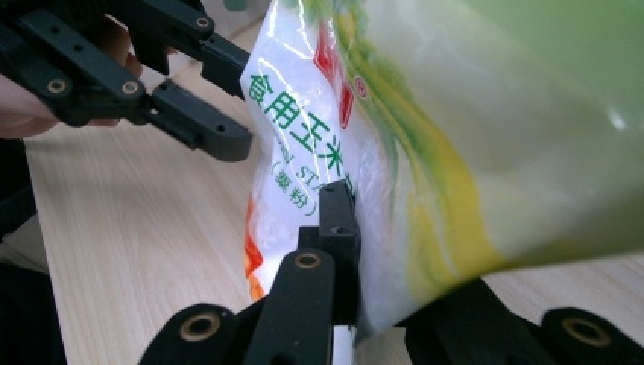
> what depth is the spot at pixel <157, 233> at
23.7 centimetres
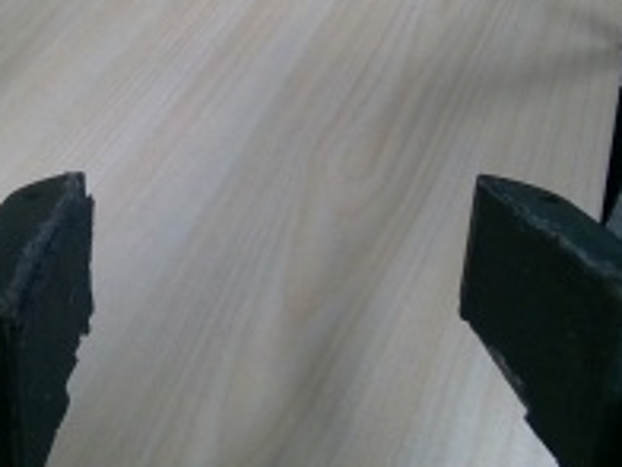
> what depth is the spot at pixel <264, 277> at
19.0 centimetres
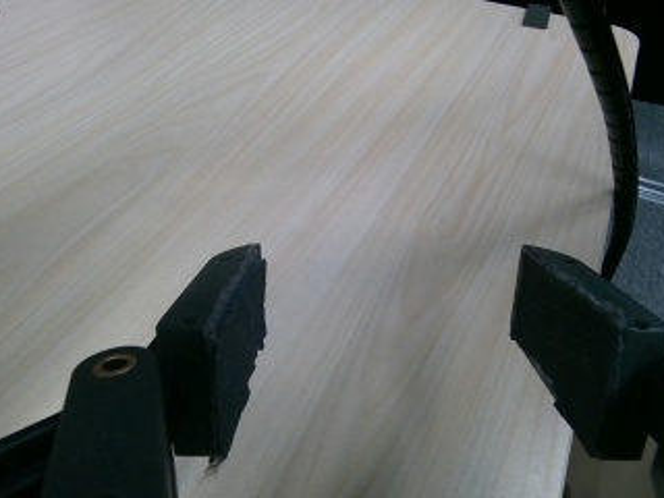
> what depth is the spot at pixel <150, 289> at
20.0 centimetres
